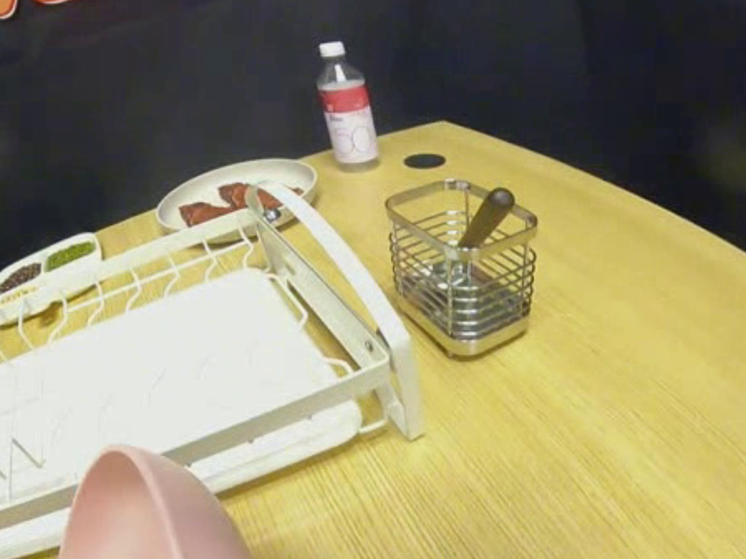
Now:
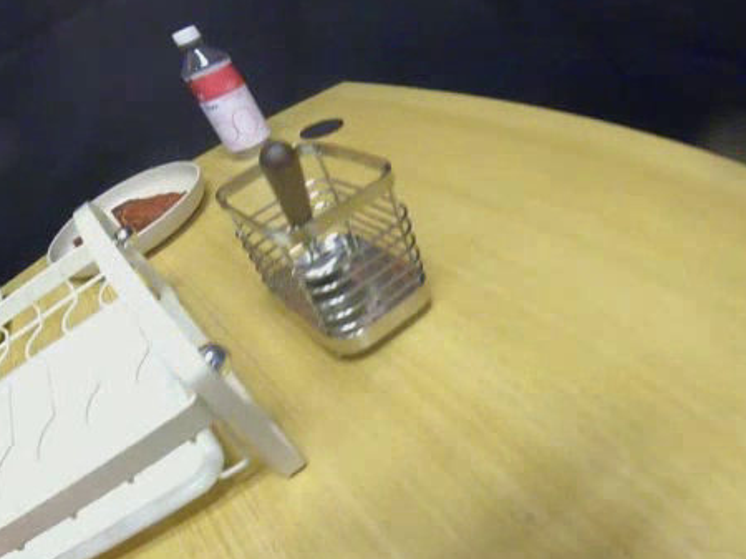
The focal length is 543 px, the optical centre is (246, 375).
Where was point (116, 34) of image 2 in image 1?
[256, 27]
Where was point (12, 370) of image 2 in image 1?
[116, 315]
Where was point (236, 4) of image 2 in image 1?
[366, 26]
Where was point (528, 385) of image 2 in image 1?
[595, 403]
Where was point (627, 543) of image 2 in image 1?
[657, 521]
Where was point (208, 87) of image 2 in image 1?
[338, 100]
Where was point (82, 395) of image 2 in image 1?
[197, 349]
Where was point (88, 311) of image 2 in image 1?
[197, 276]
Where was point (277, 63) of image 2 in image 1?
[387, 90]
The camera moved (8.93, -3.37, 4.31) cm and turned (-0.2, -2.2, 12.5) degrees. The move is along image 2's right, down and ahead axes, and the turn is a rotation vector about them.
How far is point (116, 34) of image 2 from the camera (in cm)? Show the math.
In image 1: (256, 27)
Lens distortion: too large to triangulate
Estimated depth: about 55.6 cm
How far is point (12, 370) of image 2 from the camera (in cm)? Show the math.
In image 1: (116, 315)
Lens distortion: too large to triangulate
Estimated depth: about 44.4 cm
